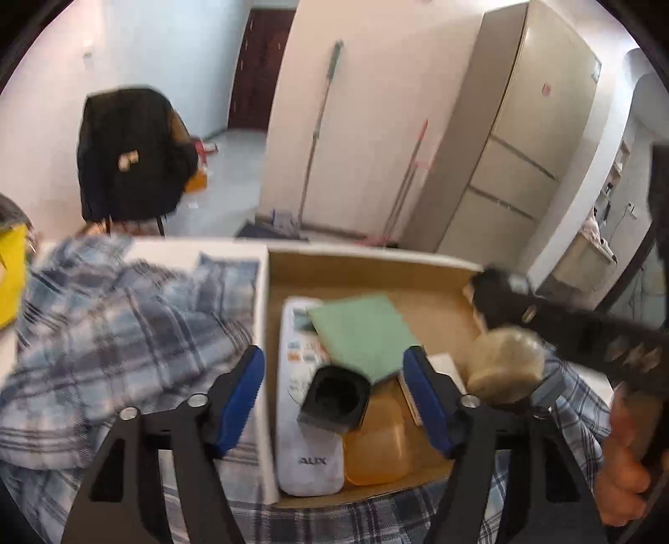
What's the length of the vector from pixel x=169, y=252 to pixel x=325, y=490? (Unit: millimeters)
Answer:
257 millimeters.
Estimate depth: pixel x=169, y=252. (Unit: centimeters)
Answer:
23.3 centimeters.
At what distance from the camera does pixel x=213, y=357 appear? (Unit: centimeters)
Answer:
16.5 centimeters.
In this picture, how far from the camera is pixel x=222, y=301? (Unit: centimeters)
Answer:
20.2 centimeters.
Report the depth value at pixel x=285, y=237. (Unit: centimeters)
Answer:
150.2 centimeters.
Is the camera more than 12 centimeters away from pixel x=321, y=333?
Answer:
Yes.
